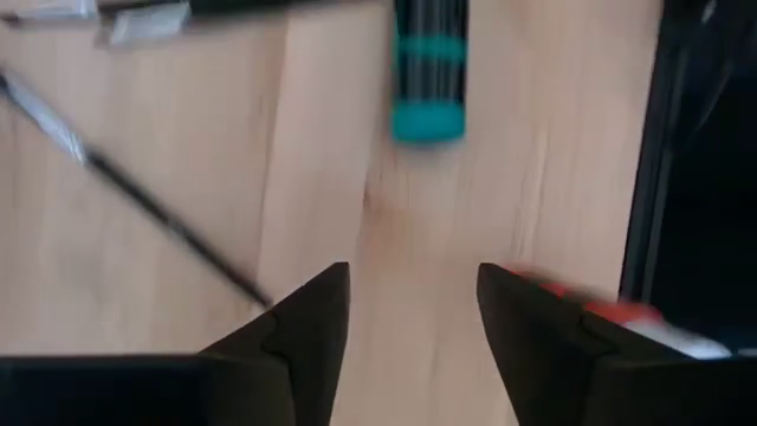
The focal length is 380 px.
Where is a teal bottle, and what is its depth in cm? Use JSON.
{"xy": [429, 60], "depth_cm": 15.9}
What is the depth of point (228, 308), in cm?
18.3
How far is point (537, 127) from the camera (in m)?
0.203
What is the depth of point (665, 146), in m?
0.216
